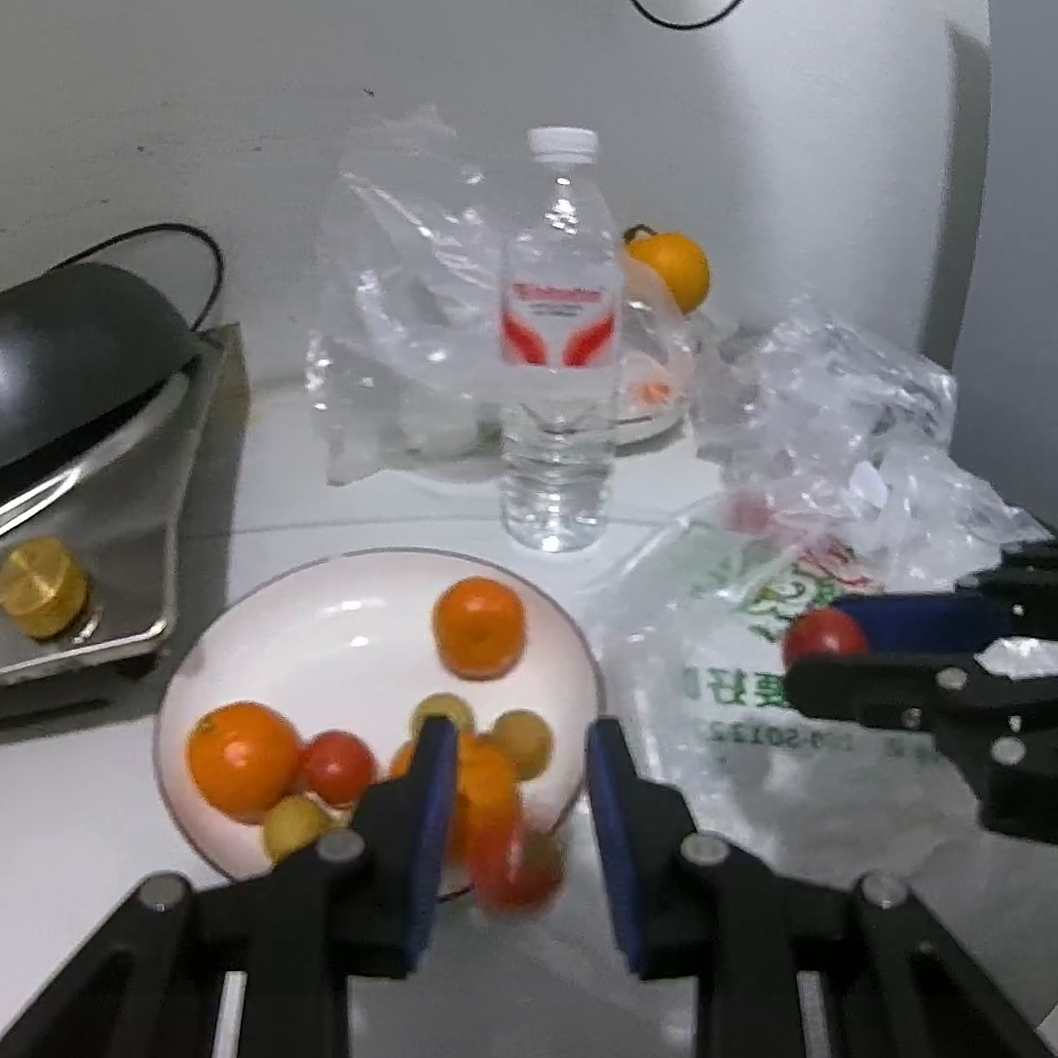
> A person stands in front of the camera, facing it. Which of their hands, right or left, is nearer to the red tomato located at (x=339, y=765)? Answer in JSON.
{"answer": "right"}
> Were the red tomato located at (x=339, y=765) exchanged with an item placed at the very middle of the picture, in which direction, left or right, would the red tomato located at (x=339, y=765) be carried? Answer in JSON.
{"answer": "right"}
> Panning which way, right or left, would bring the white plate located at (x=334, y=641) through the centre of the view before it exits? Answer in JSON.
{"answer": "left"}
